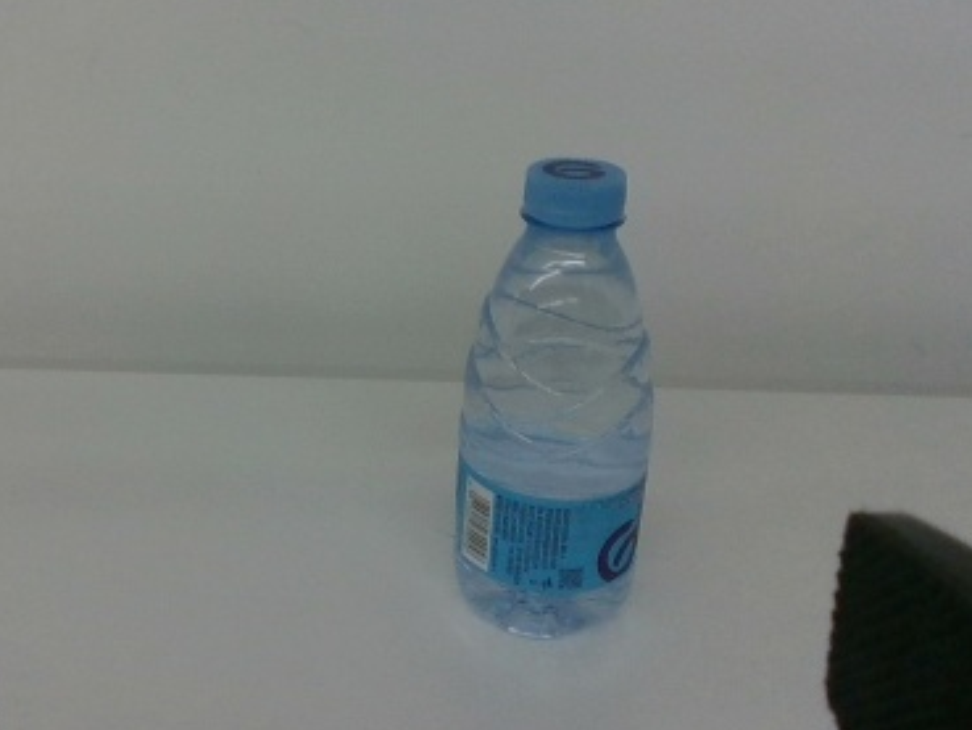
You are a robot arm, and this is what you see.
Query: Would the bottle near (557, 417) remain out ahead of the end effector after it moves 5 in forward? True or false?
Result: true
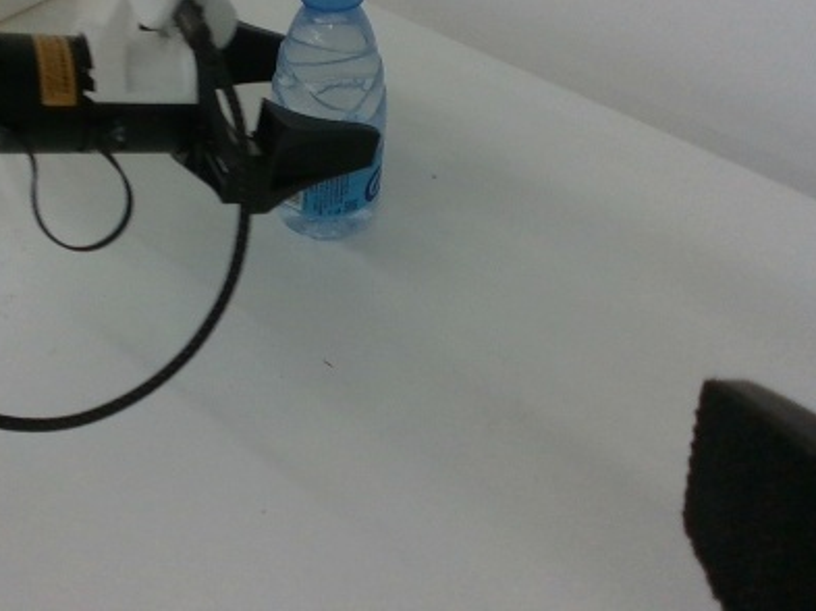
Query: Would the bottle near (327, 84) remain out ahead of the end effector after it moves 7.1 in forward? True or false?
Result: true
